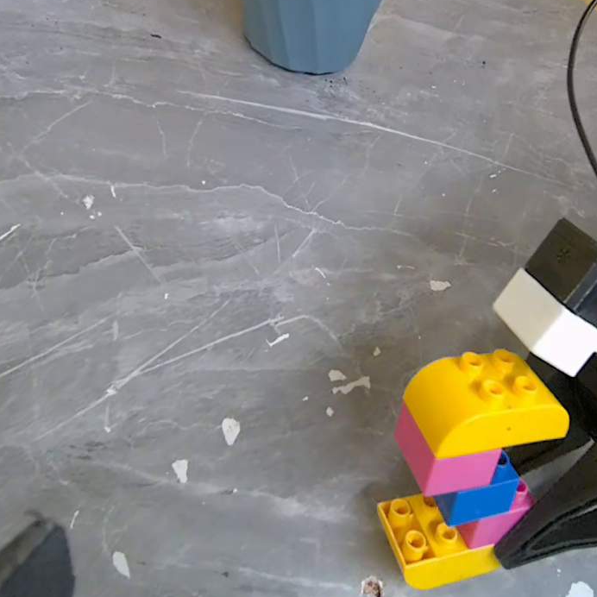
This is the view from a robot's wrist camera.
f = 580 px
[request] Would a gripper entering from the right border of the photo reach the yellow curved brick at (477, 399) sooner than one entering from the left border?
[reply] yes
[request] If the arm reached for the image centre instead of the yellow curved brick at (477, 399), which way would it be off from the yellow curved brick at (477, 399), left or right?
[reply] left
